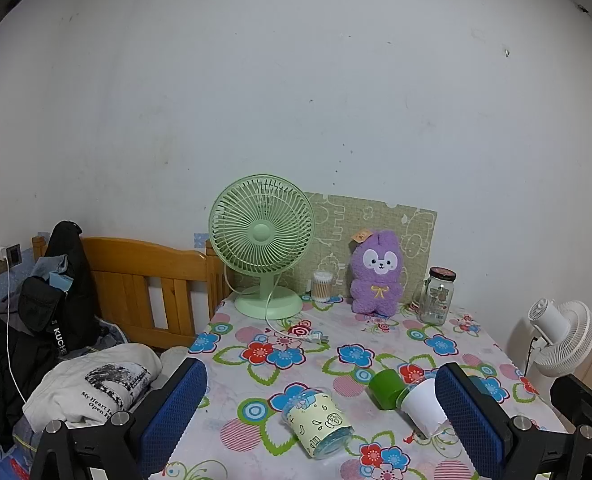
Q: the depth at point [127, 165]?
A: around 29.5 inches
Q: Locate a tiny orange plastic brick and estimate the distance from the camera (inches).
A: not in this picture
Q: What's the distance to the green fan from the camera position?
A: around 21.6 inches
